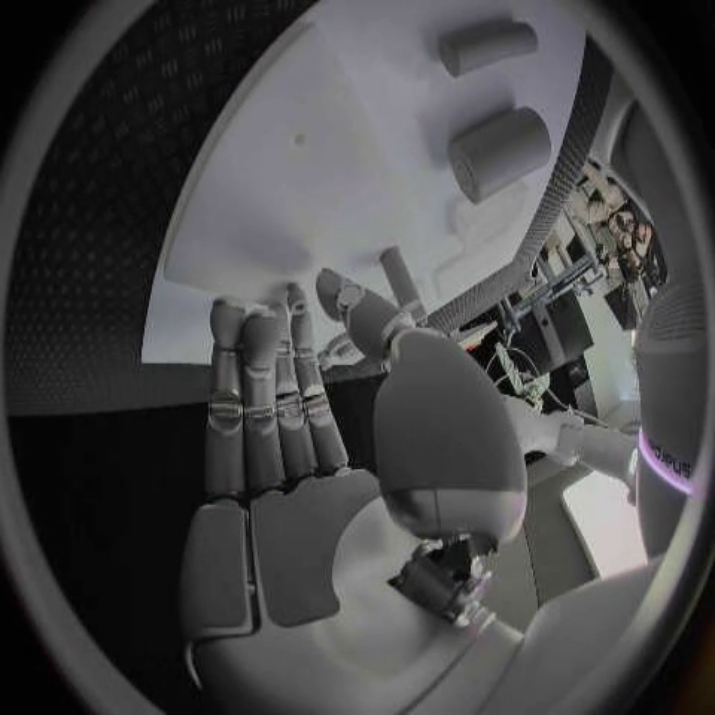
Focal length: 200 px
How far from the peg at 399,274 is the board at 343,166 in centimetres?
My estimate is 7.0 cm.
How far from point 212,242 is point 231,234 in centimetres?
My estimate is 1.1 cm.
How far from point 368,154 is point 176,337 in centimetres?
My estimate is 16.6 cm.
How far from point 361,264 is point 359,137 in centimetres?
My estimate is 8.7 cm.
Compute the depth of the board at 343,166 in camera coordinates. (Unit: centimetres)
8.2 cm or so.
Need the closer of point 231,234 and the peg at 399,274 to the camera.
Point 231,234 is closer to the camera.
